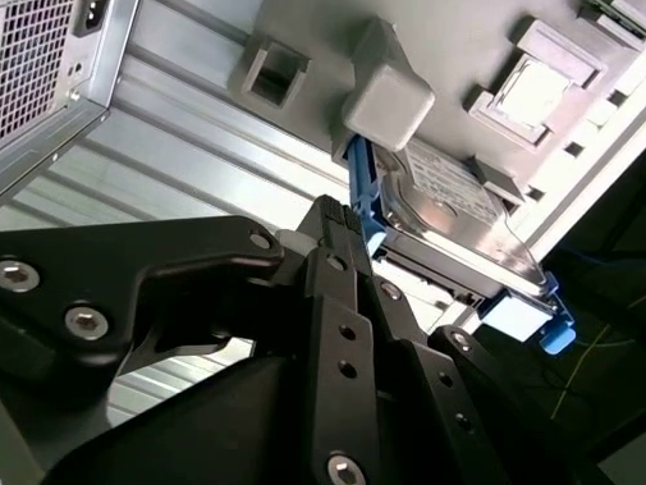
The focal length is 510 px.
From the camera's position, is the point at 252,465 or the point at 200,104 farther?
the point at 200,104

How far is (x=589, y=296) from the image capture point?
1.400 metres

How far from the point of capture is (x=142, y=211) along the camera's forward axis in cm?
39.6

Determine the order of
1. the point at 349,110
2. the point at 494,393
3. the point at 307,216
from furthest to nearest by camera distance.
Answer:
1. the point at 349,110
2. the point at 307,216
3. the point at 494,393

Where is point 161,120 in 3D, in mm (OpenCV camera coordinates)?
(-115, -86, 358)

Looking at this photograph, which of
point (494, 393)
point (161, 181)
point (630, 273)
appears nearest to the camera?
point (494, 393)

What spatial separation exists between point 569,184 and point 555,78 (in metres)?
0.091

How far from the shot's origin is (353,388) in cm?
8.1

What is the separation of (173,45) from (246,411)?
0.311m

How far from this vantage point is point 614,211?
1.267 metres

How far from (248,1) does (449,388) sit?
29.3 centimetres

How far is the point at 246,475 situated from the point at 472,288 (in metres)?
0.190

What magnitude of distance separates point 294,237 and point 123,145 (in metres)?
0.277

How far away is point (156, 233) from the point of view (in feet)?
0.319

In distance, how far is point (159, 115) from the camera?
356mm

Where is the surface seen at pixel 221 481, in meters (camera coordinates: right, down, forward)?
(-0.013, 0.031, 0.063)

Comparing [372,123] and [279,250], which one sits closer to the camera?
[279,250]

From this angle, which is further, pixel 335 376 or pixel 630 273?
pixel 630 273

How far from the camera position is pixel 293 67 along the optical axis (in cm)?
31.8

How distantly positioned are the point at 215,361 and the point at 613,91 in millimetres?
390

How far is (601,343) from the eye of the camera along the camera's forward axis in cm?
150.0

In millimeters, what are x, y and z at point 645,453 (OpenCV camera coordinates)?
(1051, 690, 1663)

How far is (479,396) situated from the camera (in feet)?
0.359
